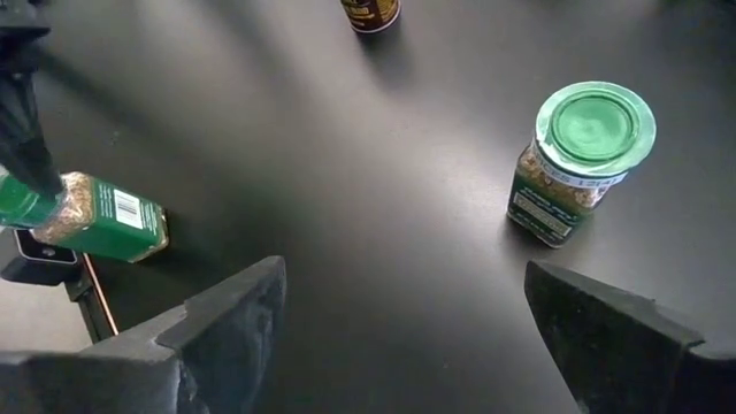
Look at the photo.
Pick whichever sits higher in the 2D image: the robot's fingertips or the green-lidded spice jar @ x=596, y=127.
the green-lidded spice jar @ x=596, y=127
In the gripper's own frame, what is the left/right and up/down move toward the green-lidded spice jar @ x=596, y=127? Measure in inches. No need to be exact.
3 inches to the right; 1 inch up
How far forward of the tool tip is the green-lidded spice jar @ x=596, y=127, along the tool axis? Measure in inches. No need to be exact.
2 inches
